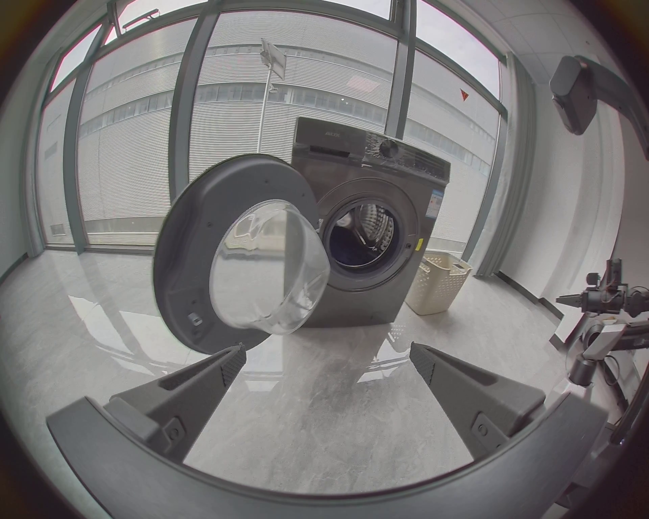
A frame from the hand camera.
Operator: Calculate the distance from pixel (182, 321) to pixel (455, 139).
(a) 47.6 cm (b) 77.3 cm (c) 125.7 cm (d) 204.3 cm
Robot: d
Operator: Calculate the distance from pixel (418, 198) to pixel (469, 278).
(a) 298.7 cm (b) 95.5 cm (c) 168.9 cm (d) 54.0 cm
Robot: c
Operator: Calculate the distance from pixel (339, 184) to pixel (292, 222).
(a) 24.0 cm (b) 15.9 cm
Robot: a
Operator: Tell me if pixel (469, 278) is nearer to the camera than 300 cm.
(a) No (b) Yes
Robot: b
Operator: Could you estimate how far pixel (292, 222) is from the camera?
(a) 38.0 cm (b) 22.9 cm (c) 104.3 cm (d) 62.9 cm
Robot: a
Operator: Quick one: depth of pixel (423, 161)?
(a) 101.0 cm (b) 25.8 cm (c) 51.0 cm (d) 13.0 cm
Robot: c
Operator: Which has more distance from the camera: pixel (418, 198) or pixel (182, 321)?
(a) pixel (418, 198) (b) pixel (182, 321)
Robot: a
